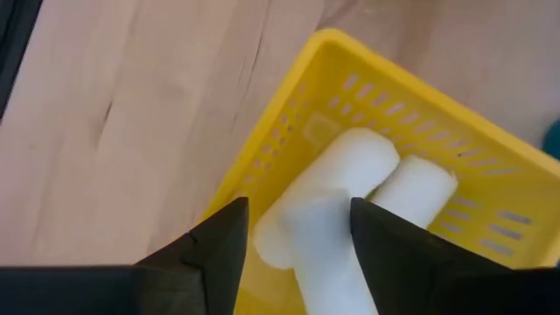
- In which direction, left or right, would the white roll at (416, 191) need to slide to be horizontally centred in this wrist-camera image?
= left
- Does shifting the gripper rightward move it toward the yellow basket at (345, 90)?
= Yes.
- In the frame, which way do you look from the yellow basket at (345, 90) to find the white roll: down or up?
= down
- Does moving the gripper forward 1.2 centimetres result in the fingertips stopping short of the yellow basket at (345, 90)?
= Yes.
